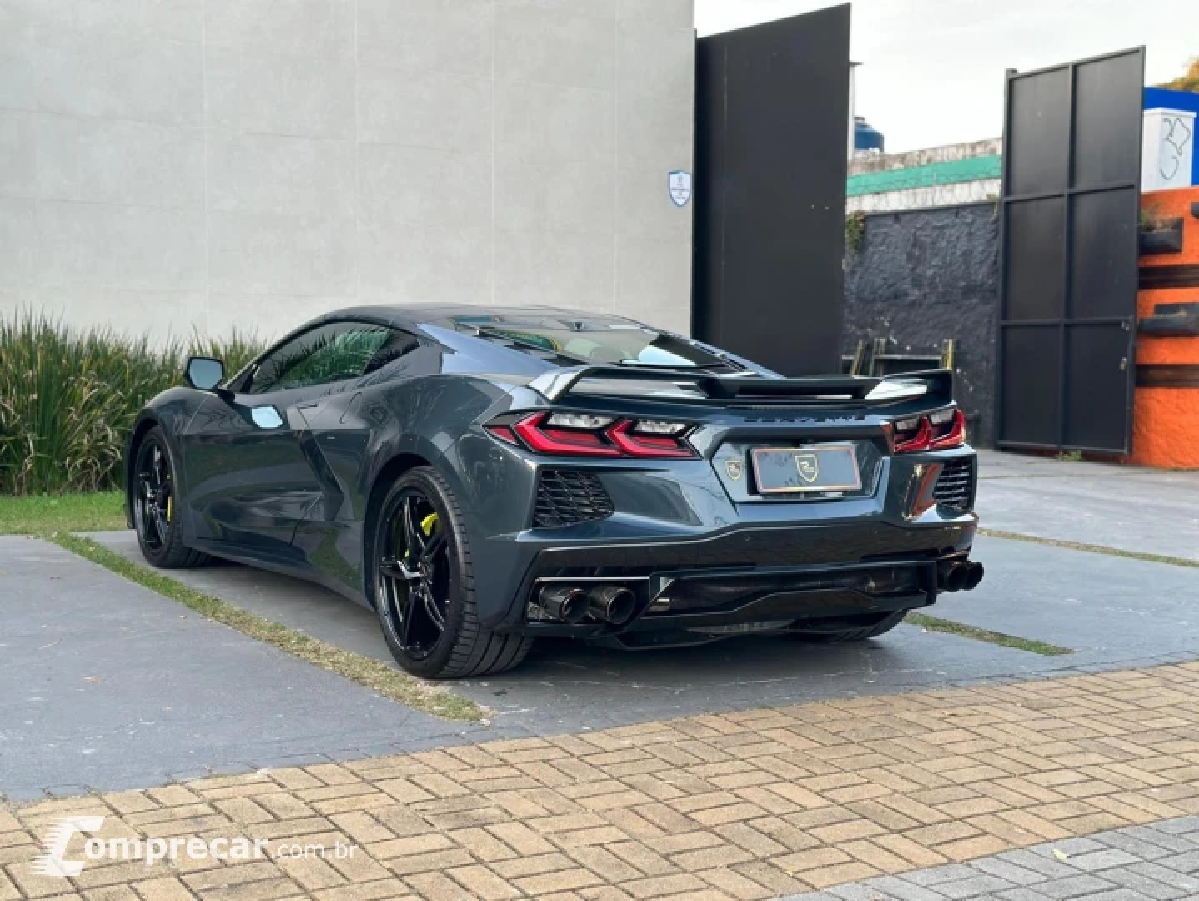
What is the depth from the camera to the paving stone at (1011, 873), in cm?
358.2
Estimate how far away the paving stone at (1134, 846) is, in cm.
379.5
